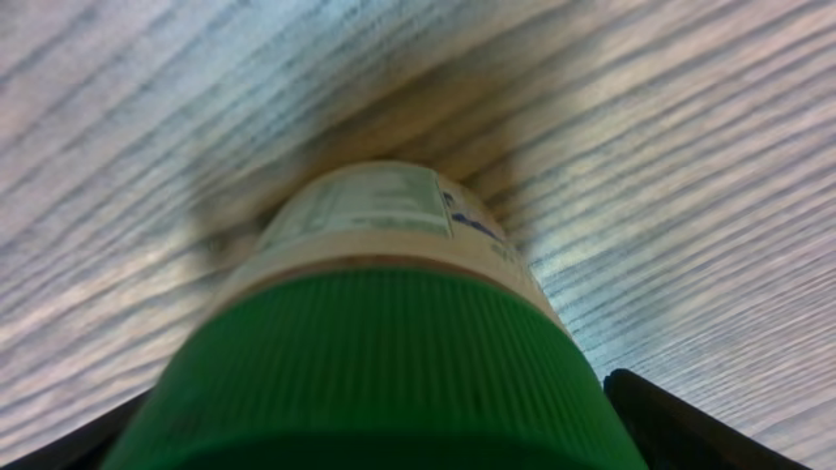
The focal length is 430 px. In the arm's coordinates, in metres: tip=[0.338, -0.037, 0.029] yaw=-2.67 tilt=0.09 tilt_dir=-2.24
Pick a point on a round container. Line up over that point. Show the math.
Round container: pixel (379, 354)
Where the gripper would land: (405, 307)
Error right in the image ~ -0.007 m
Error up in the image ~ 0.034 m (measured in the arm's xy plane; from this camera angle, the point appears below the landing spot)
Image right, in the arm's axes = (cos(yaw), sin(yaw)) = (cos(-2.67), sin(-2.67)) = (-0.891, -0.454)
Image up, in the arm's axes = (-sin(yaw), cos(yaw)) = (0.454, -0.891)
Move = error right * image right + error up * image up = -0.007 * (-0.891, -0.454) + 0.034 * (0.454, -0.891) = (0.022, -0.027) m
Goal = tip + move = (0.338, -0.037) + (0.022, -0.027) = (0.360, -0.064) m
Distance to move = sqrt(0.022**2 + (-0.027)**2) = 0.035 m
Lined up already (within 0.02 m)? 0.035 >= 0.02, so no
